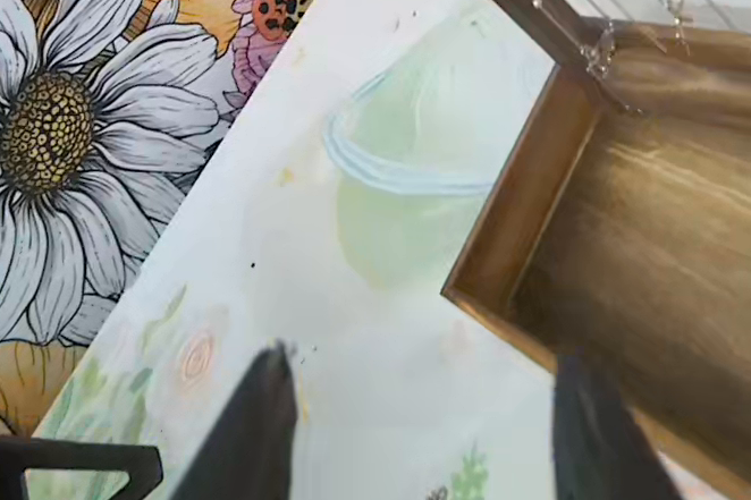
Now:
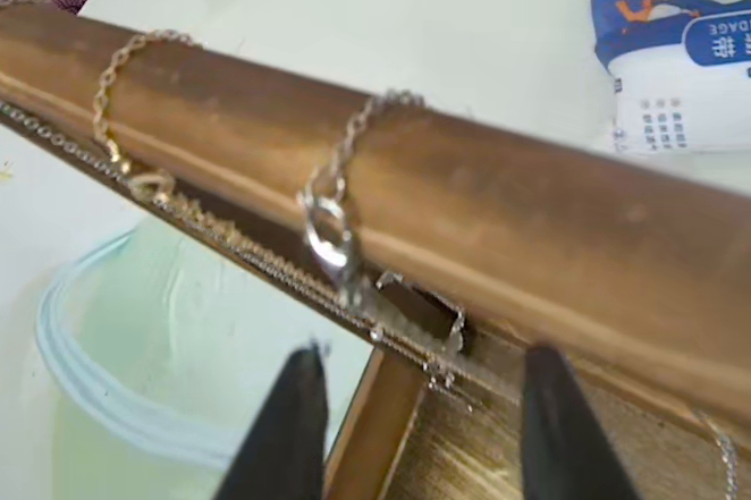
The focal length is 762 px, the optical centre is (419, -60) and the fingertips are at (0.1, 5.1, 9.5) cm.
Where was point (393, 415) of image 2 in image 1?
[571, 124]
